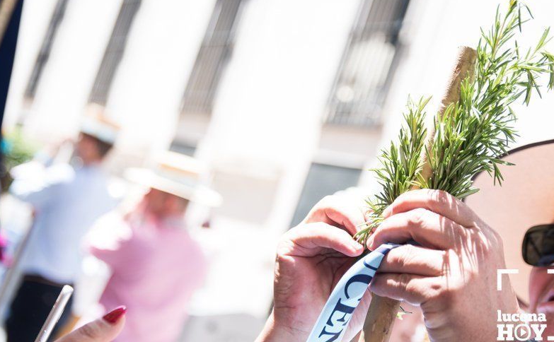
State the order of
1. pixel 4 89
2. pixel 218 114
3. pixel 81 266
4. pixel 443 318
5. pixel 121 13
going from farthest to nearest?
pixel 121 13 → pixel 218 114 → pixel 81 266 → pixel 4 89 → pixel 443 318

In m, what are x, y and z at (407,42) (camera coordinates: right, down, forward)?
(1.47, -1.45, 7.09)

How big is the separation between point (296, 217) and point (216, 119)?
3.62m

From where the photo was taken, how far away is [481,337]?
29.4 inches

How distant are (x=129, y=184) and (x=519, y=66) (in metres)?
9.26

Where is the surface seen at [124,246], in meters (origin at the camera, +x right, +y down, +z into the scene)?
(-0.69, 0.34, 2.83)

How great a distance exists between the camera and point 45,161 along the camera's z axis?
17.4 ft

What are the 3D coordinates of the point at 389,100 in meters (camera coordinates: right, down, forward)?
(1.26, -0.79, 7.07)

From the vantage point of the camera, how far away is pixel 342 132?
24.3 ft

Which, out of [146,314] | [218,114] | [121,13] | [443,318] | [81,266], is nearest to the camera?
[443,318]

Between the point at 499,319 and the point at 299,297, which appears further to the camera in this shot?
the point at 299,297

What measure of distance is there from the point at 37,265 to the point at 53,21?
1285cm

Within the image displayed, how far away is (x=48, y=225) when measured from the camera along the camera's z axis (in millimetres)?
3450

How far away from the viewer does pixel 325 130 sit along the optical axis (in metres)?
7.63

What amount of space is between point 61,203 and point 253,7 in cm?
671

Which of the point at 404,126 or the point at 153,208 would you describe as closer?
the point at 404,126

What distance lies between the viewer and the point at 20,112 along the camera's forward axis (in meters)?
14.5

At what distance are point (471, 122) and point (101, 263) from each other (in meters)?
3.30

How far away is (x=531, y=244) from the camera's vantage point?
4.91 feet

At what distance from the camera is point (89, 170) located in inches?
143

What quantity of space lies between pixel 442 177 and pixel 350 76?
7.02 metres

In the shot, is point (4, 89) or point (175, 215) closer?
point (4, 89)

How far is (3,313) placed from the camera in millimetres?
2770
